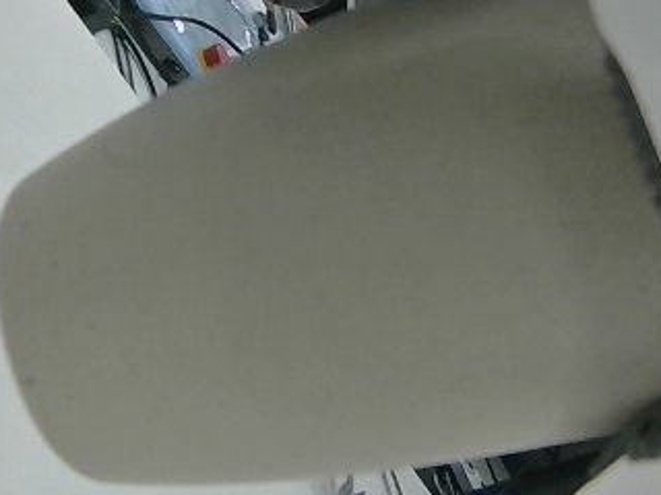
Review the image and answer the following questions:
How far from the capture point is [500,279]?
0.362 feet

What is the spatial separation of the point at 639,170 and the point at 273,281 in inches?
1.78

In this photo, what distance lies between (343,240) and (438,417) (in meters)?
0.03

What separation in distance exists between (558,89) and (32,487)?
30.3cm

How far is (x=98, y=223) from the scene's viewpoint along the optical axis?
133 millimetres

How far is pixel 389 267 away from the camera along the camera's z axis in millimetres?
114

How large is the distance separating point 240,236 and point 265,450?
0.102 feet

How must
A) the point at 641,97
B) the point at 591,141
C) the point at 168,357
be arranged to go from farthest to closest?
the point at 168,357 > the point at 591,141 > the point at 641,97

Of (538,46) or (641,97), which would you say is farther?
(538,46)

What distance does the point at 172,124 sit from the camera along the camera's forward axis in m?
0.13

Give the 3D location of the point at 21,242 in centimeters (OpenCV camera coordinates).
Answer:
(-4.6, -0.1, 14.1)

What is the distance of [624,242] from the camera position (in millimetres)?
106

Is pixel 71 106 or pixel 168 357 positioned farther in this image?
pixel 71 106

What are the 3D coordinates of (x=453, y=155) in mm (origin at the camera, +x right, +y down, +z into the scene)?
(14, -11, 110)

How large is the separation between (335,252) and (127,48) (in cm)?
71.0

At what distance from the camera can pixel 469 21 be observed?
11.3 centimetres

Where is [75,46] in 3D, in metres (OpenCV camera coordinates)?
(-0.138, -0.108, 0.503)

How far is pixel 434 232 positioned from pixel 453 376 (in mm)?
18

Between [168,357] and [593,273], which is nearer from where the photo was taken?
[593,273]

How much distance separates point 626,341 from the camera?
0.11m

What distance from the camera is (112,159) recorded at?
13.5cm

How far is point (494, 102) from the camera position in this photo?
0.357 feet

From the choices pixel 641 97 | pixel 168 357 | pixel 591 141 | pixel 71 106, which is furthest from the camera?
pixel 71 106
